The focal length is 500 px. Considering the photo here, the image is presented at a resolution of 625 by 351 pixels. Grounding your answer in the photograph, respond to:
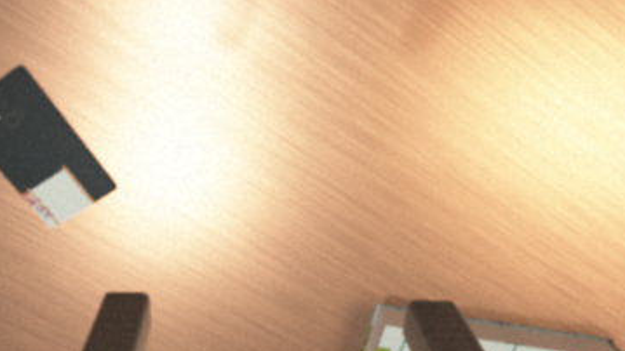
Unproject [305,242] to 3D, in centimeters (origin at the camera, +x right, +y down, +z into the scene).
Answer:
(-0.6, 4.1, 31.0)

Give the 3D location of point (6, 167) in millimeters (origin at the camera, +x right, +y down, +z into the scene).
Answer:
(-178, -5, 266)

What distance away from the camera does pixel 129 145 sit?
10.71 inches

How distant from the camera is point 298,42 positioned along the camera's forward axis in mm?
264

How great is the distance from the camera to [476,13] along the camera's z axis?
0.271m

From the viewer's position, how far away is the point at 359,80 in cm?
27.6

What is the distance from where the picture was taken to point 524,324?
353 mm

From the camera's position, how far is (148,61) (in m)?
0.256

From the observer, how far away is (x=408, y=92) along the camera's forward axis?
0.925ft

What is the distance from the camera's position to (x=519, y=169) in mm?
308

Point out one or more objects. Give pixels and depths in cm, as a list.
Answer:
- card (35, 148): 26.4 cm
